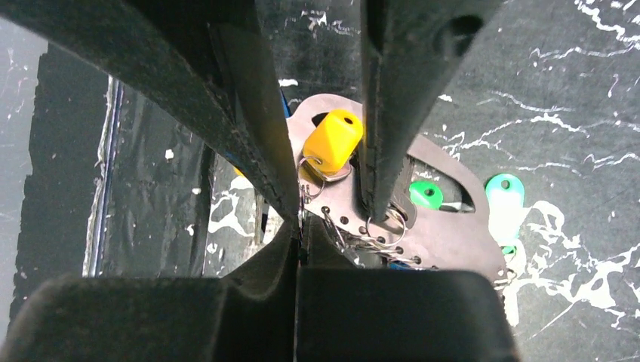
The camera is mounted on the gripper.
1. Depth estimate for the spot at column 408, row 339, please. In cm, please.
approx. 3.0 centimeters
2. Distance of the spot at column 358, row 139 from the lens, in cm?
approx. 16.6 centimeters
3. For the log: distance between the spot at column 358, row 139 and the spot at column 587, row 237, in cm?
approx. 15.3 centimeters
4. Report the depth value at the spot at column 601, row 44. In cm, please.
approx. 19.3 centimeters
